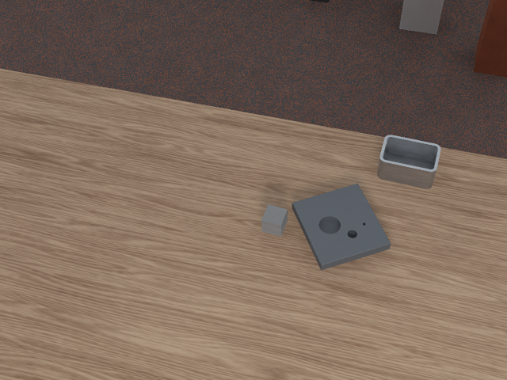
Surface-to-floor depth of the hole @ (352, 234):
1.0 cm
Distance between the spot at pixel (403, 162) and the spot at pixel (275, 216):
23.9 cm
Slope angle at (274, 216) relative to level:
0°
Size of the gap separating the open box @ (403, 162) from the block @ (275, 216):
16.6 cm
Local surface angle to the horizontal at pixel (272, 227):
89°
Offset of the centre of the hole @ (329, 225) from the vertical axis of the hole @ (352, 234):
3.6 cm
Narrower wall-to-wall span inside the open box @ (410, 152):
4.9 cm
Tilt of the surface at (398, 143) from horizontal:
90°
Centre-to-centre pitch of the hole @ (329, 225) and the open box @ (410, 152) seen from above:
17.2 cm
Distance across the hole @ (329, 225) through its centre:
3.2 cm
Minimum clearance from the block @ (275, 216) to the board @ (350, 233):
1.5 cm
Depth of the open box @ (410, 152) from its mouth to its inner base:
3.8 cm
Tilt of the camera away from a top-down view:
38°
